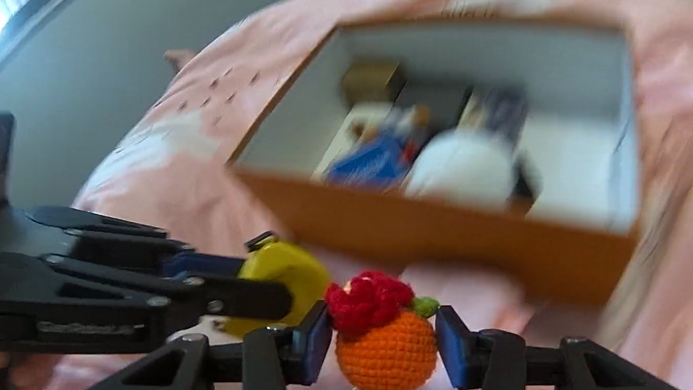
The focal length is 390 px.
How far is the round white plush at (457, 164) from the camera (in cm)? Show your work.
Physical size ≈ 7.8 cm
Edge pixels: (416, 158), (516, 173)
Size in the image = √((516 - 416)² + (173 - 158)²) = 101 px
Depth = focal length × physical size / size in the image = 390 × 7.8 / 101 = 30.1 cm
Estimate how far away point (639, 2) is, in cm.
34.7
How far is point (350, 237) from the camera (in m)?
0.31
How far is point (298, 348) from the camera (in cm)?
9.7
